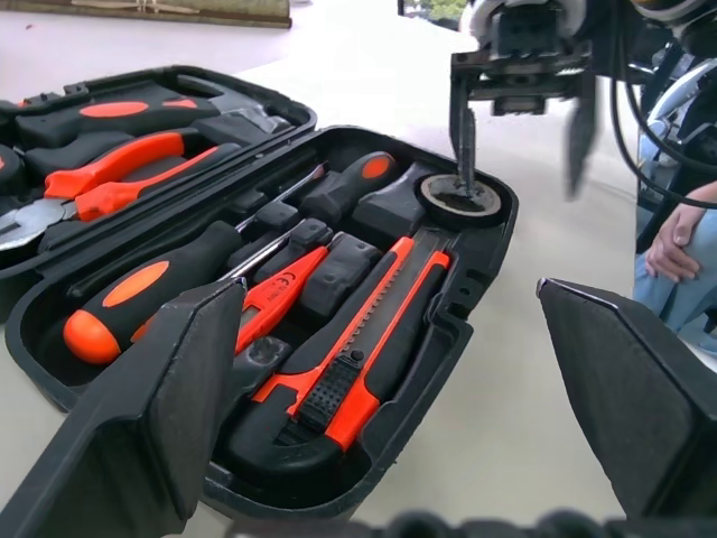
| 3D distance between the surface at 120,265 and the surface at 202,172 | 3in. |
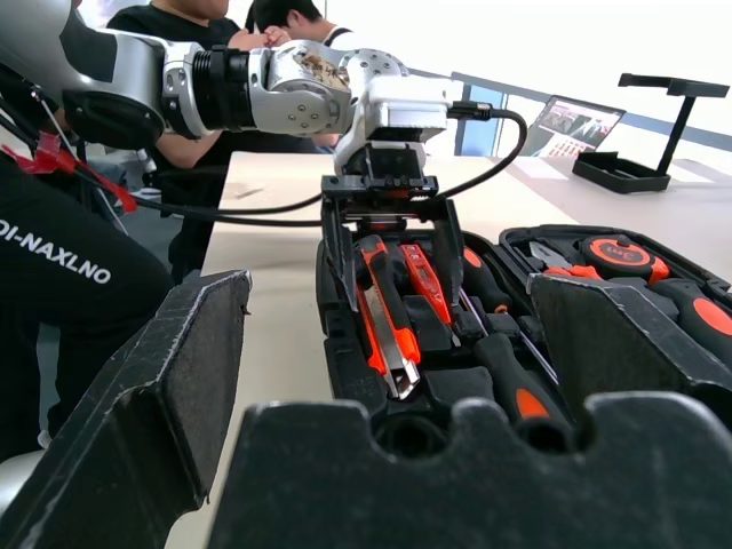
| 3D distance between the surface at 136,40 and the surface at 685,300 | 16in. |
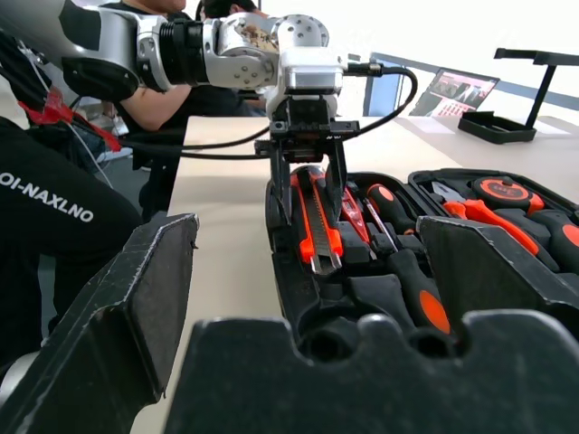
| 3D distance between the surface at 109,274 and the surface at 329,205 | 9in. |
